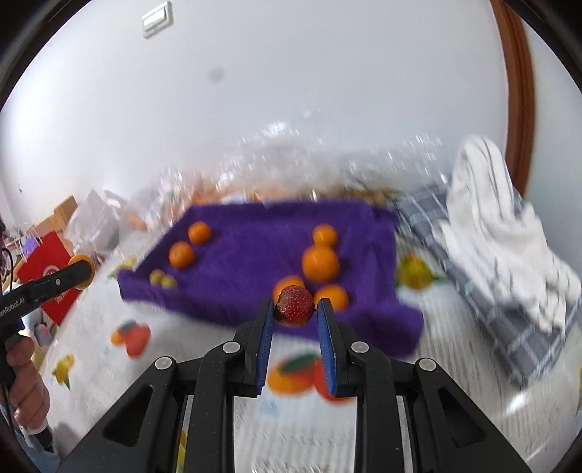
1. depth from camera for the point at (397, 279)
approx. 9.9 in
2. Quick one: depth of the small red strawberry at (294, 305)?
approx. 4.5 in
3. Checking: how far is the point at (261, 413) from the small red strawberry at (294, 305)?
approx. 4.9 in
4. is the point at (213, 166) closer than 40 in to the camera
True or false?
true
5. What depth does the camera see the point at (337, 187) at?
approx. 13.9 in
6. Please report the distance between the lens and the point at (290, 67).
approx. 12.7 in
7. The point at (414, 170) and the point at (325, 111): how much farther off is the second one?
approx. 3.3 in
